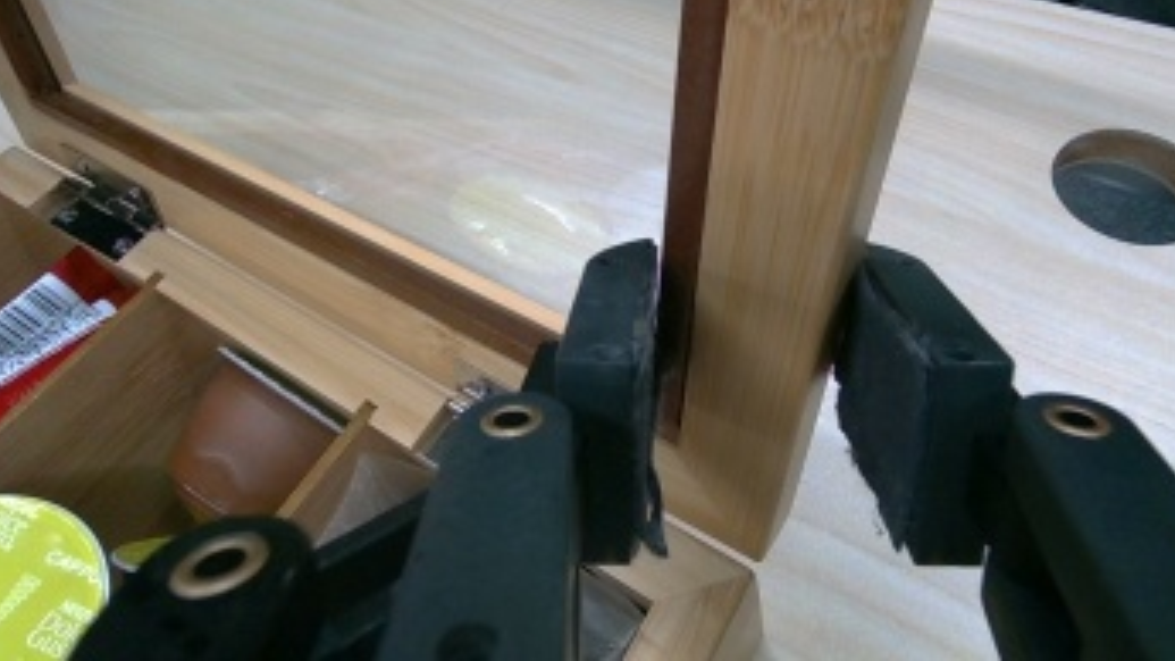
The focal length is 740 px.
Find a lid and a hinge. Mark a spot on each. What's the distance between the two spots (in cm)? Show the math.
Lid: at (355, 42), depth ≈ 33.3 cm
Hinge: at (103, 212), depth ≈ 18.7 cm
Difference in the image plane ≈ 8.5 cm
Depth difference = 33.3 - 18.7 = 14.6 cm
Distance = sqrt(difference in the image plane^2 + depth difference^2) = sqrt(8.5^2 + 14.6^2) = 16.9 cm
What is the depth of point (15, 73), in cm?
18.3
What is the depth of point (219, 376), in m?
0.171
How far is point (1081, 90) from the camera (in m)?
0.271
